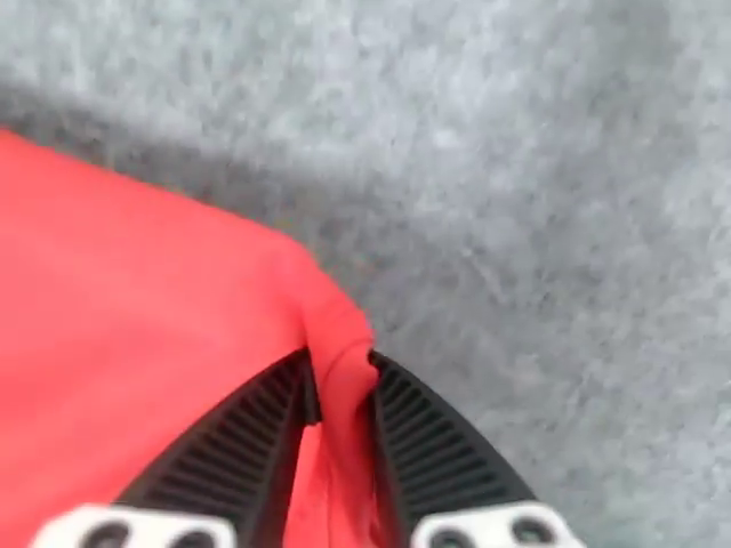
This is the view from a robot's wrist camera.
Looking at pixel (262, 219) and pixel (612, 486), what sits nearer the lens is pixel (262, 219).
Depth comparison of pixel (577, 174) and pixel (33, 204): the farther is pixel (577, 174).
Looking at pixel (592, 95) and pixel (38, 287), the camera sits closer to pixel (38, 287).
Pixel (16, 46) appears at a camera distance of 13.0 centimeters.
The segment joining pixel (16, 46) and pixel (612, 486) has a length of 22.4 centimeters.
